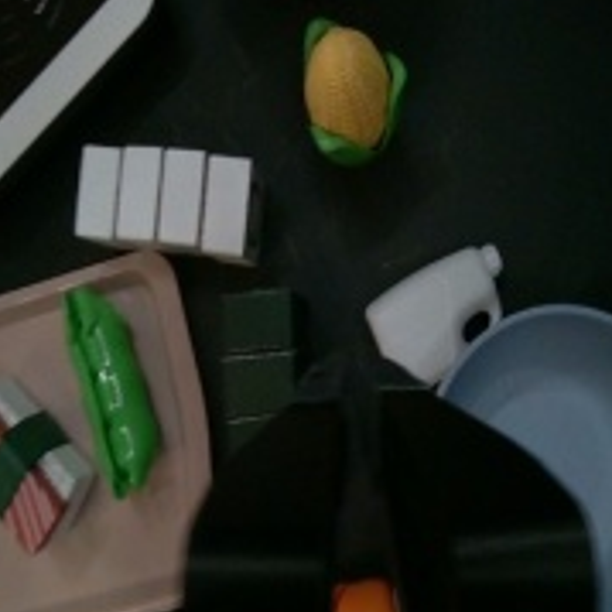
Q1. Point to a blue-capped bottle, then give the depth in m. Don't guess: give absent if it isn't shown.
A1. absent

Q2. Find a detergent bottle and give the pixel. Don't guess: give absent if it isn't shown.
A2. column 429, row 309

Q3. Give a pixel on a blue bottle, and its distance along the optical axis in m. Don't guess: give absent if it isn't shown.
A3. absent

